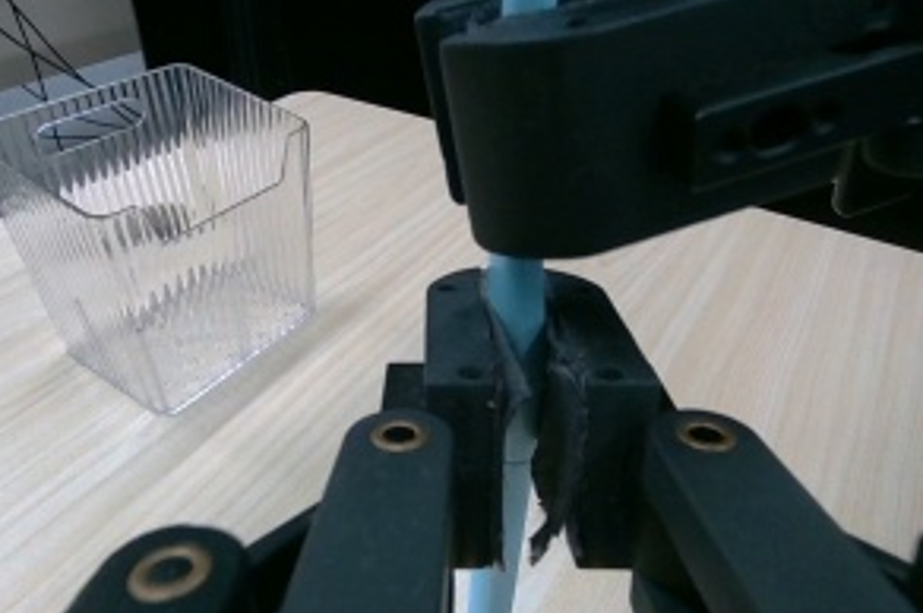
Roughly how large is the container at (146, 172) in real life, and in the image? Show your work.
Actual size: about 14.4 cm
Edges: (111, 82), (244, 362)
Size in pixels = sqrt((244 - 111)^2 + (362 - 82)^2) = 310 px
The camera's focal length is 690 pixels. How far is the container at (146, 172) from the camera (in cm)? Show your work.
Depth = focal length * actual size / size in pixels = 690 * 14.4 / 310 = 32.1 cm
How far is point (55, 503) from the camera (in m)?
0.261
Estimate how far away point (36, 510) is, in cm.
25.8
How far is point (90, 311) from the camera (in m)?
0.280
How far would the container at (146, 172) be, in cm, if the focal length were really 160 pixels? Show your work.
Depth = focal length * actual size / size in pixels = 160 * 14.4 / 310 = 7.4 cm
